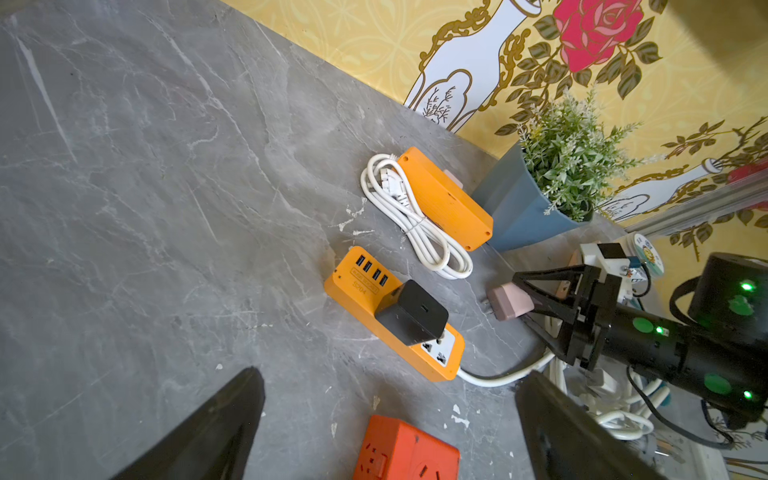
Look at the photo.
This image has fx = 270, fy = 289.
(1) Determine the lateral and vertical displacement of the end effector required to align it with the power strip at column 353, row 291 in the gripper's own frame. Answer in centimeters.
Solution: 3.2 cm to the left, then 7.6 cm down
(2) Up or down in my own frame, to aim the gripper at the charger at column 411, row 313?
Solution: down
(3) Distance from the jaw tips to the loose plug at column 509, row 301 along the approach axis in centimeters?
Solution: 16.6 cm
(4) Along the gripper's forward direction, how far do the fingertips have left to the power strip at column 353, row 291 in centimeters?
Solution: 14.5 cm
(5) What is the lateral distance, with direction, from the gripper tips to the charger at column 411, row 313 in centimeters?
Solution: 2.0 cm to the right
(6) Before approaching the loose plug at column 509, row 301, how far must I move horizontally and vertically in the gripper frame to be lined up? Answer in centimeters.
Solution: 13.3 cm to the right, then 10.5 cm down
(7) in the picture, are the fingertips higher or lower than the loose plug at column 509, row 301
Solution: lower
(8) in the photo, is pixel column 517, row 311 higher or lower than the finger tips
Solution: higher
